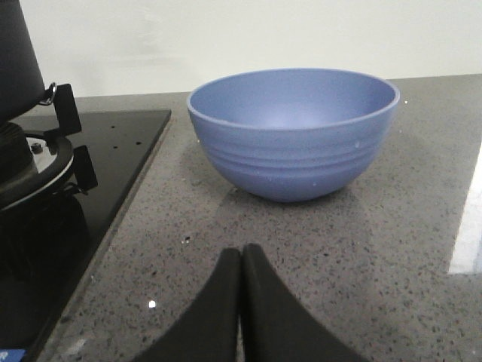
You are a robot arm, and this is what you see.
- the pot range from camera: 0.275 meters
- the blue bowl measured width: 0.119 meters
